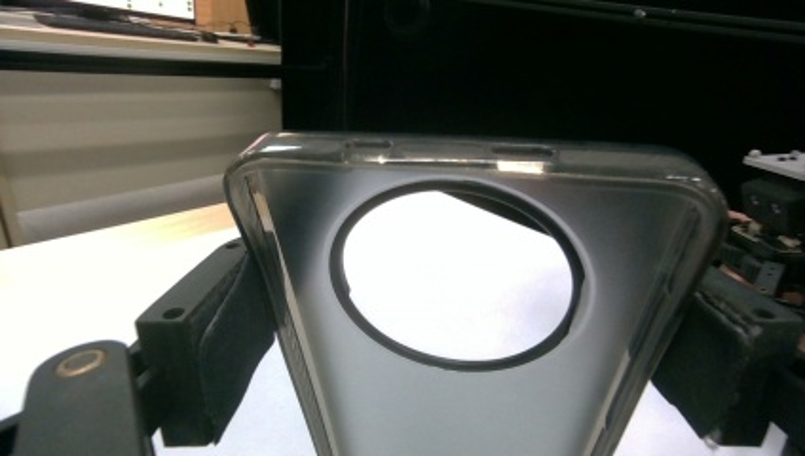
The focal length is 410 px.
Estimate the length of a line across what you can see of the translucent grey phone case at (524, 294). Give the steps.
Real size ≈ 7.3 cm
Edges: (272, 294), (686, 294)
Apparent size = 686 - 272 = 414 px
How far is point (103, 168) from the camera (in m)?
1.313
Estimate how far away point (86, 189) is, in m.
1.296
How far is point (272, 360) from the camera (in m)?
0.284
